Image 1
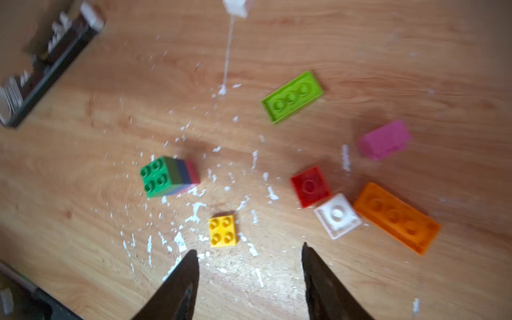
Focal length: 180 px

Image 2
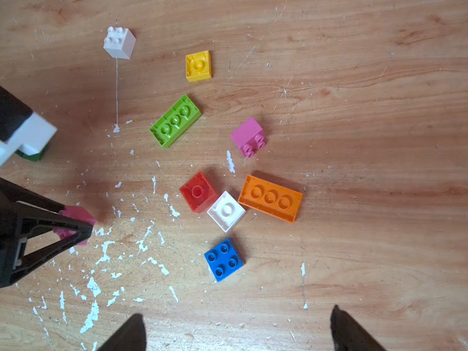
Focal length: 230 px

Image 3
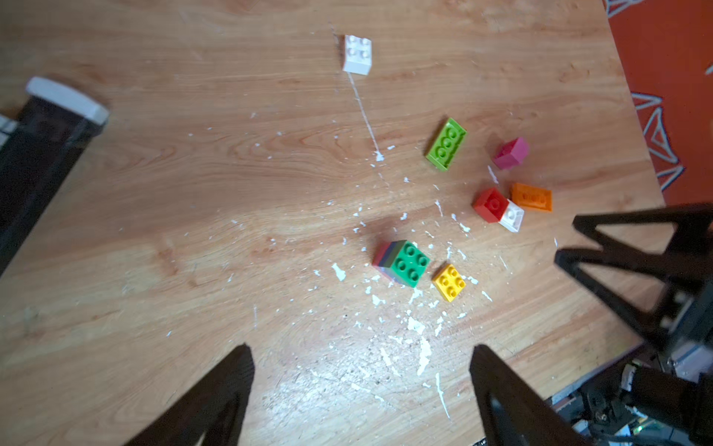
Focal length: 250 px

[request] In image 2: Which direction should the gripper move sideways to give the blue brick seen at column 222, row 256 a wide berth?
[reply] Right.
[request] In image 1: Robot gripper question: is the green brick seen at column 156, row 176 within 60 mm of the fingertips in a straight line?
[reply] No.
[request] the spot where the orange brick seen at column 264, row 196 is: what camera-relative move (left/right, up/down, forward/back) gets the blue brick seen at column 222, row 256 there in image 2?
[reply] Right: 46 mm, up: 60 mm, forward: 7 mm.
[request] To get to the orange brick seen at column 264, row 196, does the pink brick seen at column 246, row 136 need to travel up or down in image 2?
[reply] Down.
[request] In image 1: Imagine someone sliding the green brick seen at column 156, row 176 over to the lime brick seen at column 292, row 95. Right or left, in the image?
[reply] Right.
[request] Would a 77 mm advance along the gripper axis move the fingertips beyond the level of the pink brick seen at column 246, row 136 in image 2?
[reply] No.
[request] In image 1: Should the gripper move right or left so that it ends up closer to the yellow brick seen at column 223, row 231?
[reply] Left.
